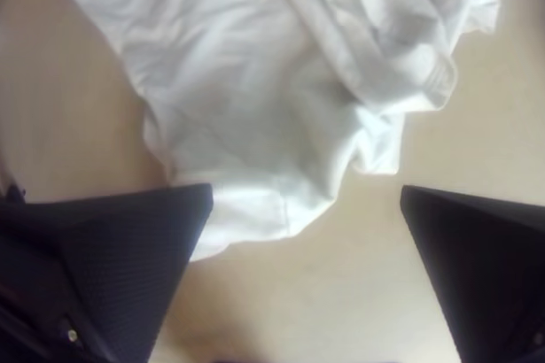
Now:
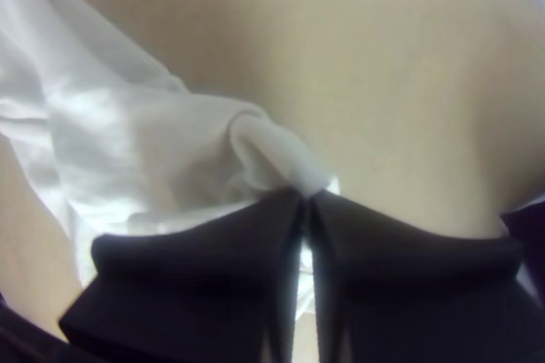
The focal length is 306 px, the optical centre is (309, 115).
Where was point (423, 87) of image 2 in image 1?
out of view
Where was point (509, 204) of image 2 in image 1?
out of view
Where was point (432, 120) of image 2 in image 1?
out of view
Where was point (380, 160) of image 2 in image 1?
out of view
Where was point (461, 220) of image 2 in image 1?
[533, 5]
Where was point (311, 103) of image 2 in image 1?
out of view
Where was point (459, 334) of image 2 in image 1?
on the gripper
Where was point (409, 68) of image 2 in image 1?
out of view
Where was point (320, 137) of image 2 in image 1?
out of view
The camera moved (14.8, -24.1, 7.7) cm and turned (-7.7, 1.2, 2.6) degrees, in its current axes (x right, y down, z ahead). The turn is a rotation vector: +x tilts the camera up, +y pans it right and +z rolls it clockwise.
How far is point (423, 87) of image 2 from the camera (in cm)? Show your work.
Same point in image 1: out of view, so can't triangulate
Estimated depth ≈ 18.0 cm
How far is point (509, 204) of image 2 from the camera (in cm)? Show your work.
Same point in image 1: out of view, so can't triangulate
Estimated depth ≈ 17.3 cm
